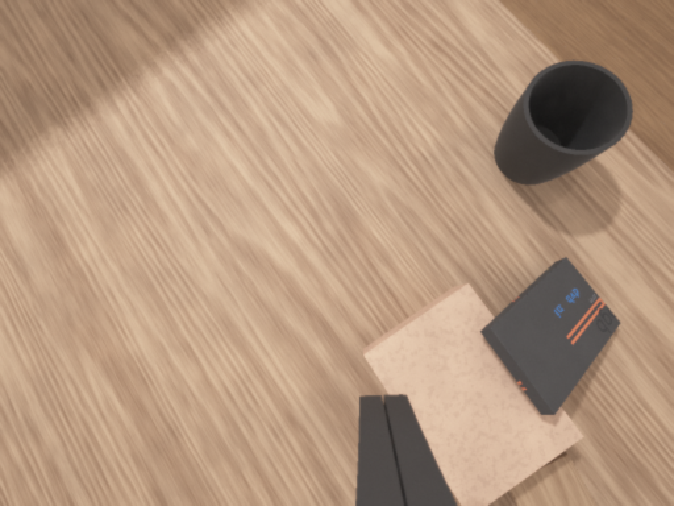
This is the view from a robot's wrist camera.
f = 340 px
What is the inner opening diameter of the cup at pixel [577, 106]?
0.06 metres
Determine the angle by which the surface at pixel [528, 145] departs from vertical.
1 degree
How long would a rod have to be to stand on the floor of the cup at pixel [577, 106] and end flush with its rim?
0.06 metres
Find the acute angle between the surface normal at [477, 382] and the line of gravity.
0 degrees
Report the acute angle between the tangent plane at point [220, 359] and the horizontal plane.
0 degrees
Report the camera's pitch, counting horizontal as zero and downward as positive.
79 degrees
